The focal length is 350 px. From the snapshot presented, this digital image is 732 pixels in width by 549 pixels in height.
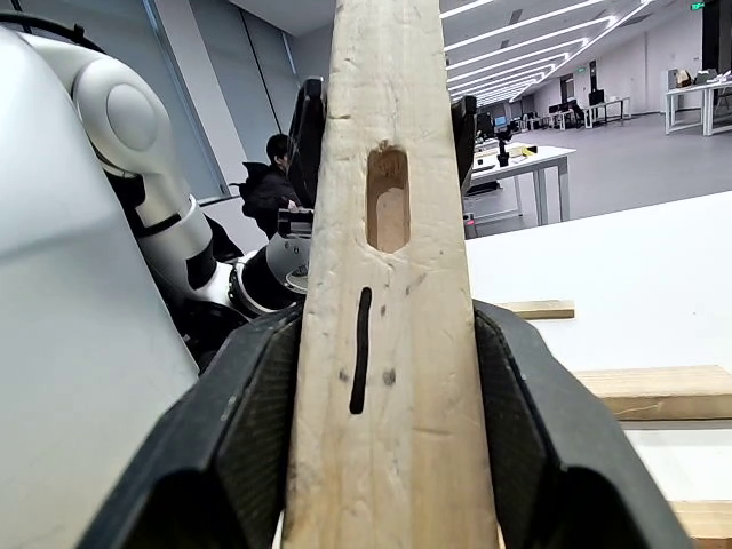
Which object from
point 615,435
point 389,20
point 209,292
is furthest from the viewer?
point 209,292

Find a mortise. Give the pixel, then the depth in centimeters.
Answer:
(387,199), 9.8 centimeters

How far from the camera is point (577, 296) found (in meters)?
0.424

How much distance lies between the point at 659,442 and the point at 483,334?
233 millimetres

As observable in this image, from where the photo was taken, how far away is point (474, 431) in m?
0.070

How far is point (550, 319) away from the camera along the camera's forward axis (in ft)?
1.290

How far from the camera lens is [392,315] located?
0.261ft

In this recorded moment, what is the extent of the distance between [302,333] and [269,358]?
1.3 cm

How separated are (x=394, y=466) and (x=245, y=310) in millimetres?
312

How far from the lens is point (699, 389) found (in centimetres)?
22.4

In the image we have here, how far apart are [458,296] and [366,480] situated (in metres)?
0.043

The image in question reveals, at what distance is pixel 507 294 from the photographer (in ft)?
1.575

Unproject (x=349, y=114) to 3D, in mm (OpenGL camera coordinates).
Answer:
(-9, 51, -101)

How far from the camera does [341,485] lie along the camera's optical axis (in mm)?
67

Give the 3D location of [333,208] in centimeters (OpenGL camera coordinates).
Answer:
(-1.2, 2.2, -9.1)

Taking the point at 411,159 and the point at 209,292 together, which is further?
the point at 209,292

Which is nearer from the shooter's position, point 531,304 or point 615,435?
point 615,435

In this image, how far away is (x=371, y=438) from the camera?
0.229ft
